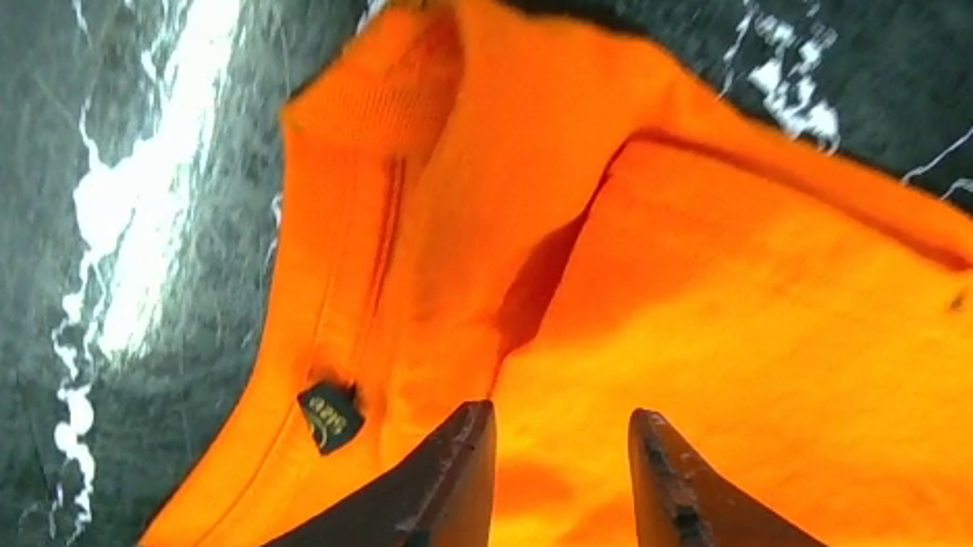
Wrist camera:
Input: Could you work out how the small dark label seen at (327,404) must move to reach the orange cloth seen at (535,221), in terms of the camera's left/right, up/down and forward/back? (in mm) Positive means right and down and forward.
Output: 46, -37, -21
Input: Considering only width, is the small dark label too wide to pass between fingers opened to 22 mm?
Output: No
